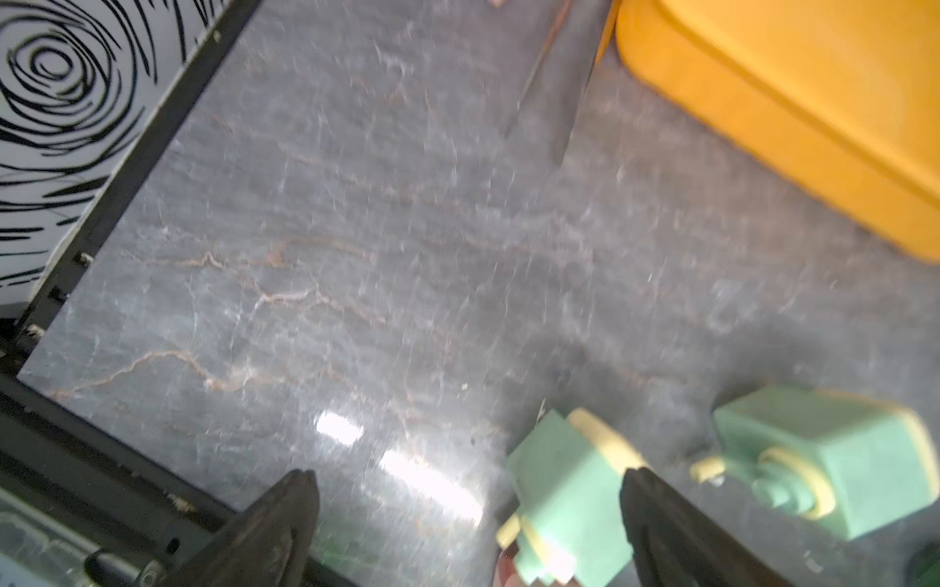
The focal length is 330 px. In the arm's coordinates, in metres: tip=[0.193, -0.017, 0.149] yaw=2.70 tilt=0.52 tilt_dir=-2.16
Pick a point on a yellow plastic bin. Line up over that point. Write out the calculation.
Yellow plastic bin: pixel (810, 78)
Going straight down, the gripper lands at: (450, 380)
Error right in the picture ≈ 0.209 m
Error up in the picture ≈ 0.173 m
Picture right, in the arm's axes = (cos(yaw), sin(yaw)) = (cos(2.70), sin(2.70)) = (-0.904, 0.427)
Picture up, in the arm's axes = (-sin(yaw), cos(yaw)) = (-0.427, -0.904)
Move = error right × picture right + error up × picture up = 0.209 × (-0.904, 0.427) + 0.173 × (-0.427, -0.904) = (-0.263, -0.067) m
New position = tip + move = (0.193, -0.017) + (-0.263, -0.067) = (-0.070, -0.084) m
Length of the move = √((-0.263)² + (-0.067)²) = 0.271 m
Lined up already (within 0.02 m)? 0.271 ≥ 0.02, so no
